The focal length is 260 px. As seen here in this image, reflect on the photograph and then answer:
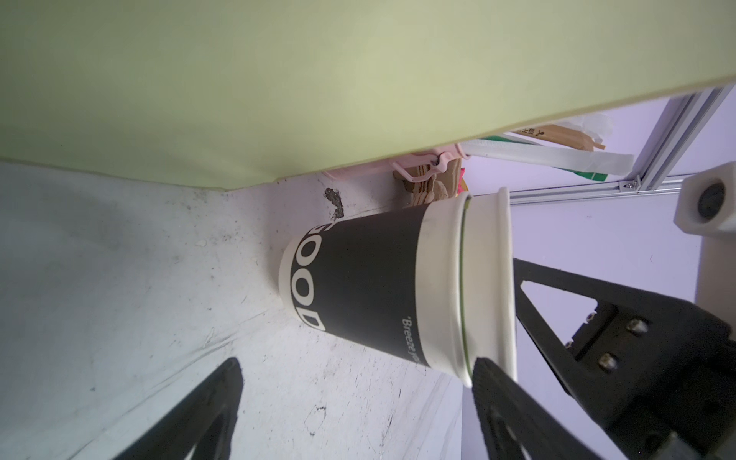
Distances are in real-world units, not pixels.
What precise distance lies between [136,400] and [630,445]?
215mm

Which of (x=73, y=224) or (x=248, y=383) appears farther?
(x=248, y=383)

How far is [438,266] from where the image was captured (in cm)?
10.3

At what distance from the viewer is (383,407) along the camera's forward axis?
0.302 metres

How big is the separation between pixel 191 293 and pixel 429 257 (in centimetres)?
12.3

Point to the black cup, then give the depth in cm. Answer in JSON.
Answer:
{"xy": [358, 279], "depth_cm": 12.4}

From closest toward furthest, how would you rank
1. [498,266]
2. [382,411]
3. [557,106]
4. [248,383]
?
[557,106] → [498,266] → [248,383] → [382,411]

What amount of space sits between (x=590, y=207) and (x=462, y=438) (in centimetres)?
63.5

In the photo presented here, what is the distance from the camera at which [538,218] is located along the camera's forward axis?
2.396 feet

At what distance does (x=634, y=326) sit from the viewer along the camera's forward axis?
0.414 ft

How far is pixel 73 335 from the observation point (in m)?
0.101

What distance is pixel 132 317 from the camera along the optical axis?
0.116 meters

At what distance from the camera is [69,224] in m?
0.101

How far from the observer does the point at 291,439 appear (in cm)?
18.8

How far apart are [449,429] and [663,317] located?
1.737ft

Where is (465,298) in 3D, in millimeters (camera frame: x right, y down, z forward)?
(39, 25, 97)

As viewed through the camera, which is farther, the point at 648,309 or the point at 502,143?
the point at 502,143

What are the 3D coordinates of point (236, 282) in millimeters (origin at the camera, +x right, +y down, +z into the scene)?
(-76, 32, 158)
